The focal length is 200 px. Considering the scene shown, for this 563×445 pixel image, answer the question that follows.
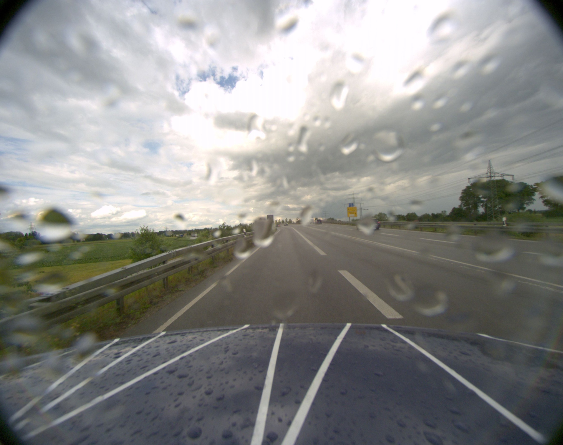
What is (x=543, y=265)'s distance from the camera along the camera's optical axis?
620 centimetres

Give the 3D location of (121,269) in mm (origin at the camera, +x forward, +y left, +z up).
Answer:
(29164, 23840, -6550)

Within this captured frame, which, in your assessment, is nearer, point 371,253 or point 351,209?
point 371,253

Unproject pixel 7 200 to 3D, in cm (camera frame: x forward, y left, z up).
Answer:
(790, 1100, 96)

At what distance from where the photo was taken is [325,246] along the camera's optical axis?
1309 centimetres

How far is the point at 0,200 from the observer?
778 centimetres

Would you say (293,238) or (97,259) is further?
(97,259)

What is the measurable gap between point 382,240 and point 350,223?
31113 mm

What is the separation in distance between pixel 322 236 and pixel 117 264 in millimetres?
34087

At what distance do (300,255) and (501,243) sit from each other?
1076 cm

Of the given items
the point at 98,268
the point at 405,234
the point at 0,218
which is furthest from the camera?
the point at 98,268

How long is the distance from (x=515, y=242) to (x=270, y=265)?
527 inches

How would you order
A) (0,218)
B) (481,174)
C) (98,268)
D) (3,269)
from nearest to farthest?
(0,218)
(98,268)
(3,269)
(481,174)

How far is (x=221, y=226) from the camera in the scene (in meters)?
38.0

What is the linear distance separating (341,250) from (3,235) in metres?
15.2

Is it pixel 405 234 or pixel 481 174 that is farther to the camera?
pixel 481 174

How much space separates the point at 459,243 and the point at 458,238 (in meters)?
2.82

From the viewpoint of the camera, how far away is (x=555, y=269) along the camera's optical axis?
18.8 feet

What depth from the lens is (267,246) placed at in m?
14.4

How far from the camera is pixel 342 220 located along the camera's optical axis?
51.0 m

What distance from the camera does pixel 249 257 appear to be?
9.80 metres

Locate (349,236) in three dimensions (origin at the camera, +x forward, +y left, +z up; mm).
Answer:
(18818, -6353, -1115)

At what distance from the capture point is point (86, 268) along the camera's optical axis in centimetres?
3106
